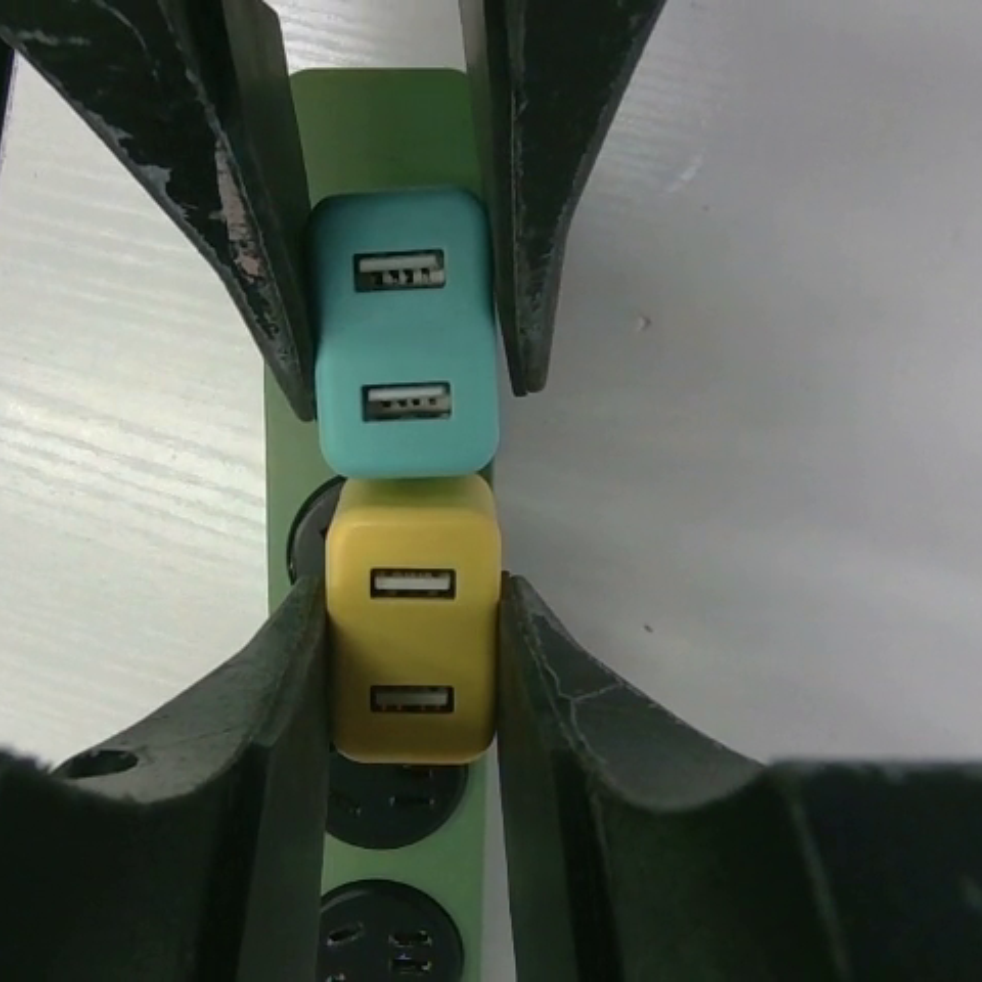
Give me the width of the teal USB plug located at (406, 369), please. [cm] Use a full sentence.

To grasp the teal USB plug located at (406, 369), the gripper must open about 2.4 centimetres.

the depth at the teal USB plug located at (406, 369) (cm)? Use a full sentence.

In this image, the depth of the teal USB plug located at (406, 369) is roughly 12.3 centimetres.

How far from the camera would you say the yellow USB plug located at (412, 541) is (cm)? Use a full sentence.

From where the picture was taken, the yellow USB plug located at (412, 541) is about 12.7 centimetres away.

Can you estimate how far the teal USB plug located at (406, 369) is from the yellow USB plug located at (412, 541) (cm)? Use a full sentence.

The distance separating the yellow USB plug located at (412, 541) and the teal USB plug located at (406, 369) is roughly 2.4 centimetres.

